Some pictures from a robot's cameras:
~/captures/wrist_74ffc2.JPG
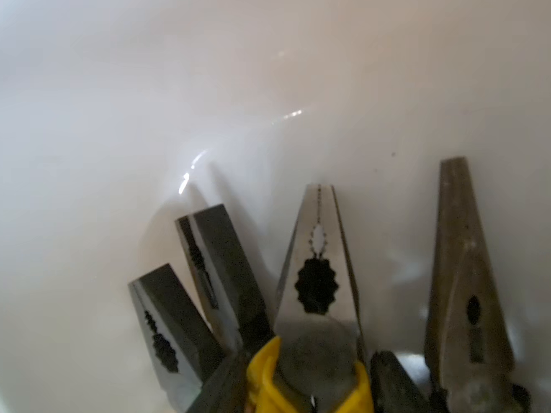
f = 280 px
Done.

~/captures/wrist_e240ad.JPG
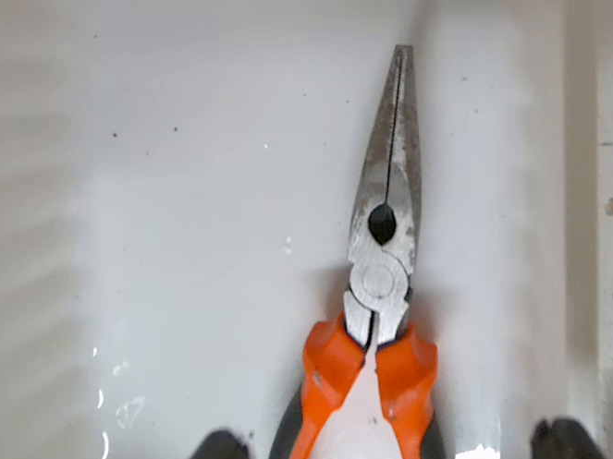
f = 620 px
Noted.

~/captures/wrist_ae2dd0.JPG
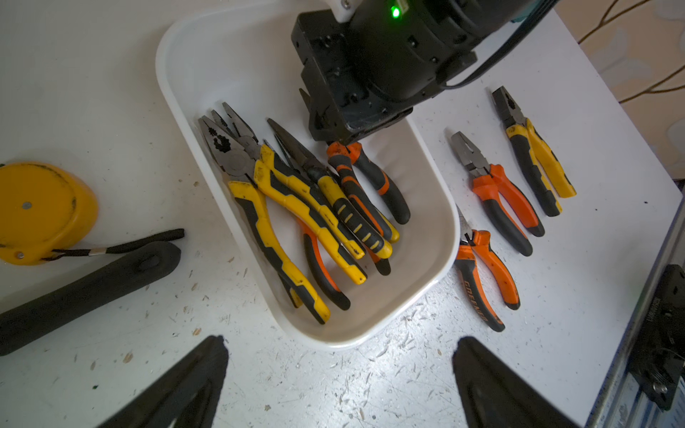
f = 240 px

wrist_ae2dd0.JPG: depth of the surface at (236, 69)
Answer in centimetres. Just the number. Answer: 22.6
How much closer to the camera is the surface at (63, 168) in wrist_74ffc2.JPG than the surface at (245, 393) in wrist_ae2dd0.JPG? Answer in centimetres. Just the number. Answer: 5.1
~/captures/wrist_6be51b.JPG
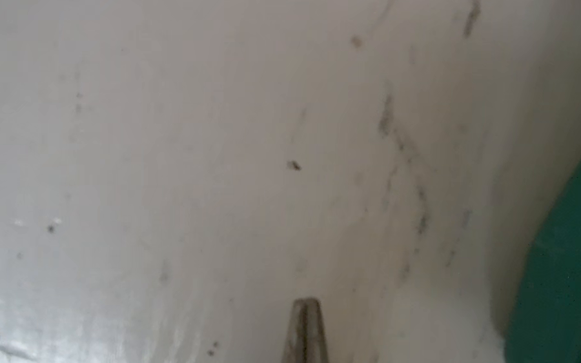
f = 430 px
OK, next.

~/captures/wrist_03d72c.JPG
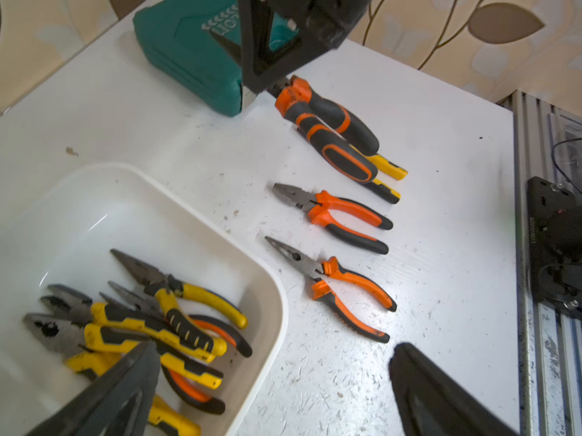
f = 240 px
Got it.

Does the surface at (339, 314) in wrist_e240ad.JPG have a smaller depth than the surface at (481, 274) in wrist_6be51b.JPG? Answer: No.
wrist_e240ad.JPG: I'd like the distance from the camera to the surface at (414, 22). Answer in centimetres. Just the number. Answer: 16.7
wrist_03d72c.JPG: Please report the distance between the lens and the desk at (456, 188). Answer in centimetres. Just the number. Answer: 38.8
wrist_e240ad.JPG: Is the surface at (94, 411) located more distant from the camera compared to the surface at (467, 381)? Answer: Yes.
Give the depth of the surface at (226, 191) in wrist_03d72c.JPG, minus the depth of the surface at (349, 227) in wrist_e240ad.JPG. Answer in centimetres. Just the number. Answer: 12.7
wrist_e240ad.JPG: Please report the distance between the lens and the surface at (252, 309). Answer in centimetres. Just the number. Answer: 20.1
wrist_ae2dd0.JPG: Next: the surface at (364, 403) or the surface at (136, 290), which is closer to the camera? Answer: surface at (136, 290)
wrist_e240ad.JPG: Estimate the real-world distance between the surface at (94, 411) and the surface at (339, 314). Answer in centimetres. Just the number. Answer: 9.1
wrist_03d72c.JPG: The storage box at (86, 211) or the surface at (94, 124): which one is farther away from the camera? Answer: surface at (94, 124)
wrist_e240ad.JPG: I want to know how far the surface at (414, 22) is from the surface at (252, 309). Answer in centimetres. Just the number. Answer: 9.5
